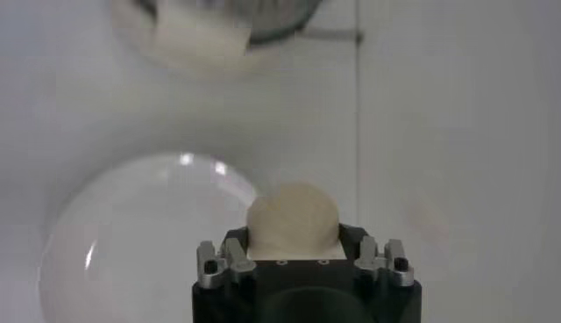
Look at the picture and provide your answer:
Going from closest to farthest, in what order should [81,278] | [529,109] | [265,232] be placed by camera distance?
[265,232] < [529,109] < [81,278]

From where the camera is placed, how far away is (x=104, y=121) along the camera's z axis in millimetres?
405

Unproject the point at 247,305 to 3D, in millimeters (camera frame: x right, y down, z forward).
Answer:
(-17, 64, 133)

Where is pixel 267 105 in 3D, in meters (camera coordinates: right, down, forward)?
(-0.028, -0.104, 0.513)

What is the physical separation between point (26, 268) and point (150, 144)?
0.694 feet

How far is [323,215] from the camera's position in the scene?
0.744ft

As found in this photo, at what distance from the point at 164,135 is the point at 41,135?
149mm

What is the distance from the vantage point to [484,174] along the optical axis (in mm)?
369

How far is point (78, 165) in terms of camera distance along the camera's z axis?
0.389 metres

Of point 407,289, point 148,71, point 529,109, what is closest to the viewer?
point 407,289

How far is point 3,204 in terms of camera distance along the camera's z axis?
35.4cm

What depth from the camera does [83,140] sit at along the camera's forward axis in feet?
1.290

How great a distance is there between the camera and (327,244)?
22.1cm

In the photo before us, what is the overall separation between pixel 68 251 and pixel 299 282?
364 millimetres

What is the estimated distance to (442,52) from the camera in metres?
0.431

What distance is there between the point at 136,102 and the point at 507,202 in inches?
20.01

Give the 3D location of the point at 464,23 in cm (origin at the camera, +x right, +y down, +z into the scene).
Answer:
(25.1, -19.7, 40.1)

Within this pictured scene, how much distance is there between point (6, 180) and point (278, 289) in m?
0.405

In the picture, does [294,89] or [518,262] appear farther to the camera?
[294,89]

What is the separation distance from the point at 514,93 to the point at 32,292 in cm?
63.5

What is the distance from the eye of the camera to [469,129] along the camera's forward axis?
38.9 cm

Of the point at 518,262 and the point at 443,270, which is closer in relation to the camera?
the point at 518,262

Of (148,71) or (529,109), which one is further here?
(148,71)
